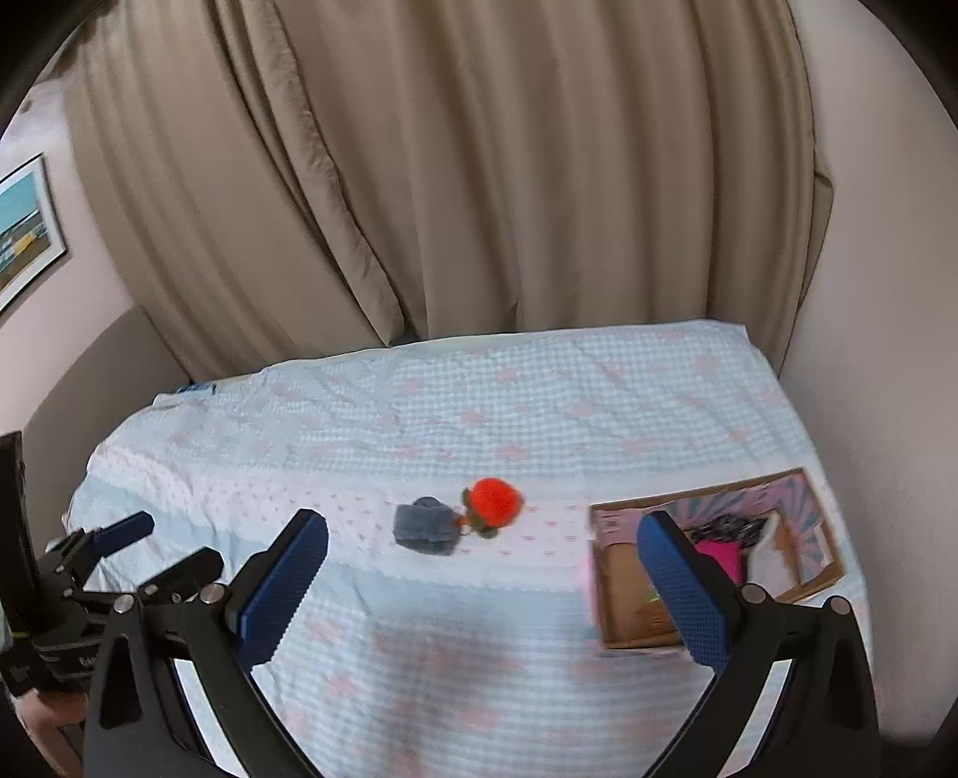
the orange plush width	7.8 centimeters.
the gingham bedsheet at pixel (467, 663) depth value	37.9 centimeters.
